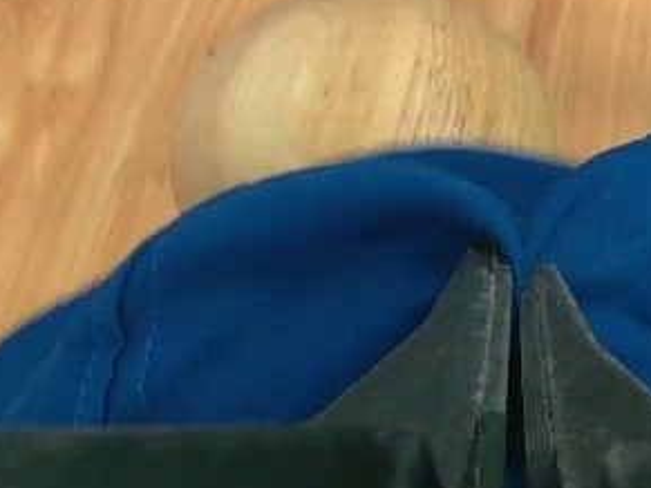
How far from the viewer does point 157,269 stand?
156mm

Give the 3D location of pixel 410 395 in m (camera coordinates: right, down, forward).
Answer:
(0.008, 0.014, 0.090)

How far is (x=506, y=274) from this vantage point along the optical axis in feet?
0.417

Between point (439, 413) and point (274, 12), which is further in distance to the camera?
point (274, 12)

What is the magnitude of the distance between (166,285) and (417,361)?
0.216 feet

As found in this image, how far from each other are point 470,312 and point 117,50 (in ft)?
1.654

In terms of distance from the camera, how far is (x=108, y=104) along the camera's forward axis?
0.572 m

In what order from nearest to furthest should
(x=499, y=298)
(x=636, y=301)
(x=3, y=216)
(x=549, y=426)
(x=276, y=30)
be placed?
1. (x=549, y=426)
2. (x=499, y=298)
3. (x=636, y=301)
4. (x=276, y=30)
5. (x=3, y=216)

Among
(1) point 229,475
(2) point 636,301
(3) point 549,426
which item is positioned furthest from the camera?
(2) point 636,301

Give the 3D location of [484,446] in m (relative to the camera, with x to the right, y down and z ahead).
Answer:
(0.013, 0.016, 0.076)

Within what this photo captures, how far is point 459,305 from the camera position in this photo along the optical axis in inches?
4.51

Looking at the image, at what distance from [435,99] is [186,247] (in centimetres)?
15.2

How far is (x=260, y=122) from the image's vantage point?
0.296 m

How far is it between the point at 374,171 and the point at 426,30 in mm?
168

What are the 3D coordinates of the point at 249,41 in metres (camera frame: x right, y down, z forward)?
(-0.023, -0.065, 0.314)

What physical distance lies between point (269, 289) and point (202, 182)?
0.520 ft

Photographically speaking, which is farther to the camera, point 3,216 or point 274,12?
point 3,216

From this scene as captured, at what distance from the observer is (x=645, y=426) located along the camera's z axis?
81mm

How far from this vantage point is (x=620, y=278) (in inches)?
5.71

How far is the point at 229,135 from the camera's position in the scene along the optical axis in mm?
300

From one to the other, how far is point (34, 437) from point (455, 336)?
70mm

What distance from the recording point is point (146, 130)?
1.848 ft

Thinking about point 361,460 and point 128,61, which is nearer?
point 361,460
